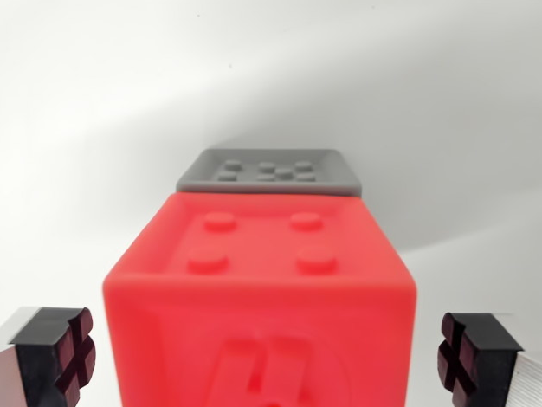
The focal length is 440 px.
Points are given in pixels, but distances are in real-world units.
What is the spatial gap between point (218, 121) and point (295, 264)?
0.330 ft

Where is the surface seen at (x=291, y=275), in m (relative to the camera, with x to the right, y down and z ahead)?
(0.004, 0.013, 0.080)

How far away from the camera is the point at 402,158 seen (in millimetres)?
175

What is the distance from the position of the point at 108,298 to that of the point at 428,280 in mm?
150

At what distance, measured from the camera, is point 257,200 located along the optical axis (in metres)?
0.12

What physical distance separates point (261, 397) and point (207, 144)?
113 mm

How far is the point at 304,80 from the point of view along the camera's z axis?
0.17 m

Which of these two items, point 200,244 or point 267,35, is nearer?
point 200,244

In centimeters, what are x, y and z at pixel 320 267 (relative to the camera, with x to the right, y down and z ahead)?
(0.9, 1.2, 8.2)

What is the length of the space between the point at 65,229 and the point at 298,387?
14.0cm

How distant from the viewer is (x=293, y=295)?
0.252 ft

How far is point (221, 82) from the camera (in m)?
0.17

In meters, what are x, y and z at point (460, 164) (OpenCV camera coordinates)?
(0.075, -0.015, 0.175)

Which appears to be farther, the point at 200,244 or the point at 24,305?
the point at 24,305

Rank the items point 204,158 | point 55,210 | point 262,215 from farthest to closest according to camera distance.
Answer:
1. point 55,210
2. point 204,158
3. point 262,215

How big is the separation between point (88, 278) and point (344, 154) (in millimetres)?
121

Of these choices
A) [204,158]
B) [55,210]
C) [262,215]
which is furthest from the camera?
[55,210]

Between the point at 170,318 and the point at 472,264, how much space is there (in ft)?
0.50

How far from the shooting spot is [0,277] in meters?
0.19

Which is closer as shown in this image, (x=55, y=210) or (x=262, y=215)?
(x=262, y=215)

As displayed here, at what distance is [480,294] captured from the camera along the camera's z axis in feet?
0.63

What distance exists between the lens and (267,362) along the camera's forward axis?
8.0cm

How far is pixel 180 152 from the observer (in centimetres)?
17.6
